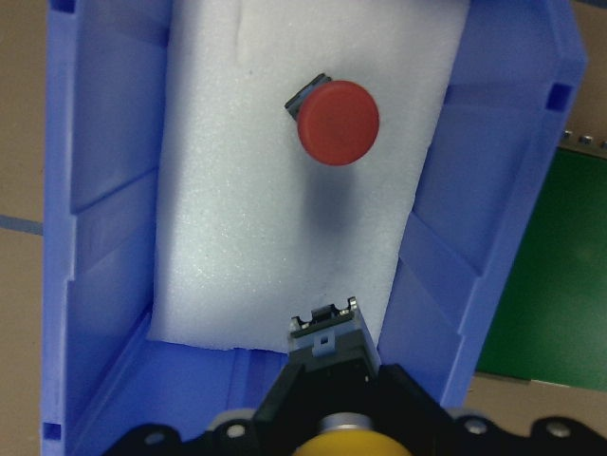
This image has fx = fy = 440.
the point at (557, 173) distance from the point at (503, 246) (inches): 3.6
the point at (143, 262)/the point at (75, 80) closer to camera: point at (75, 80)
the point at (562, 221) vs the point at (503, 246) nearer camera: point at (503, 246)
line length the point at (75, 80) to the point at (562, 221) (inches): 10.4
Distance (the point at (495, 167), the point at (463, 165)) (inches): 1.3
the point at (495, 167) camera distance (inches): 8.0
